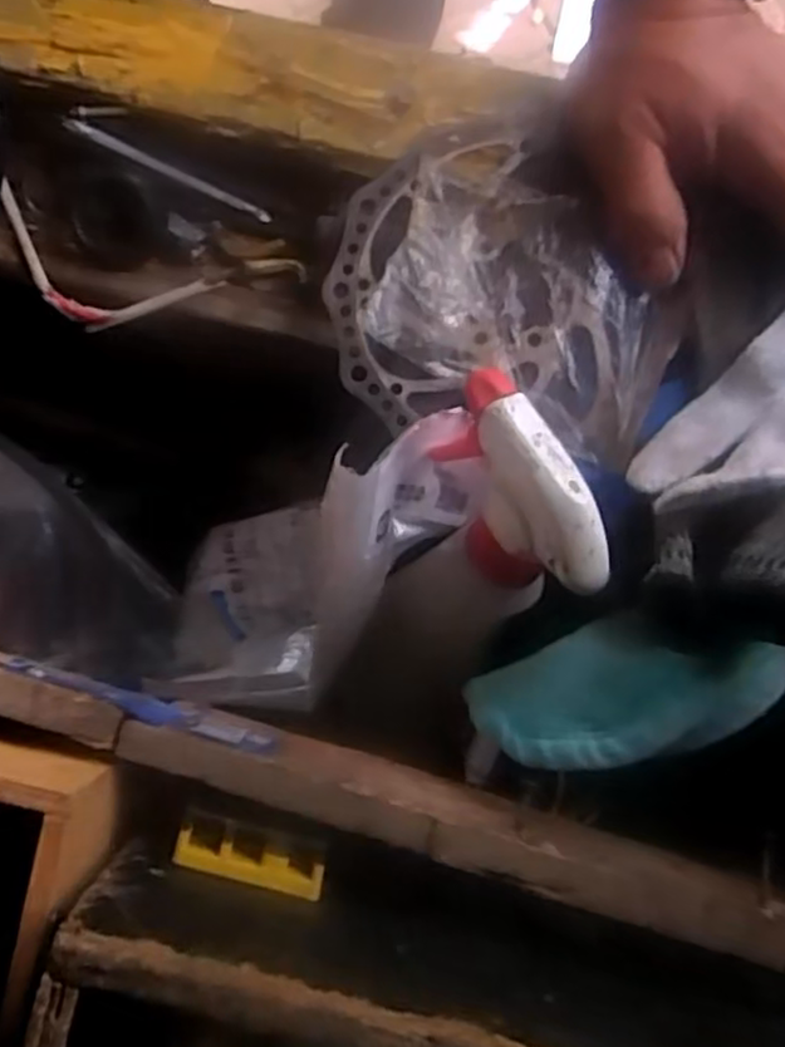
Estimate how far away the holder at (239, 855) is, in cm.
28.6
